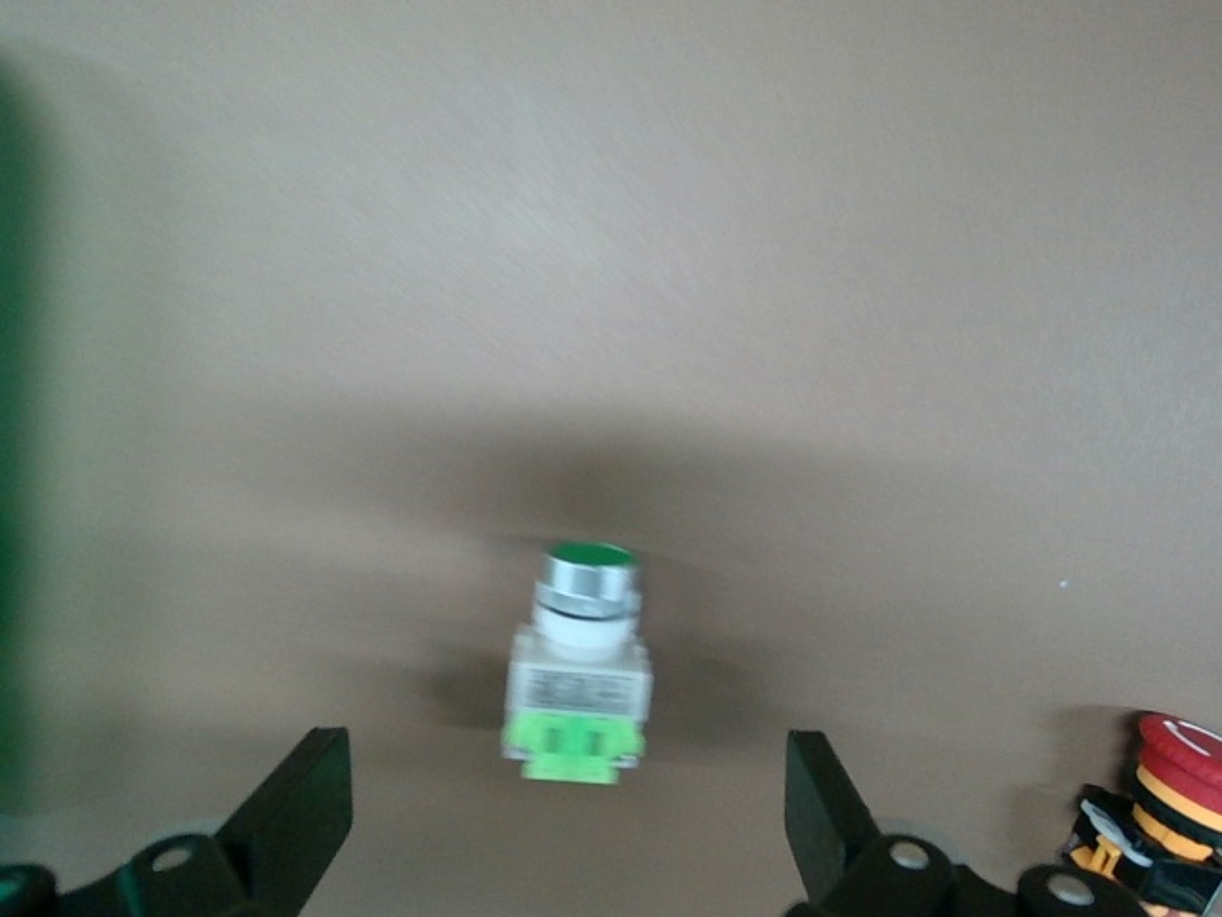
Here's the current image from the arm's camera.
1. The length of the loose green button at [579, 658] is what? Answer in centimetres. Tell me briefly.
About 6.9 cm, I think.
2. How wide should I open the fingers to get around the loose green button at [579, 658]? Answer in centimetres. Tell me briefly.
Around 4.0 cm across.
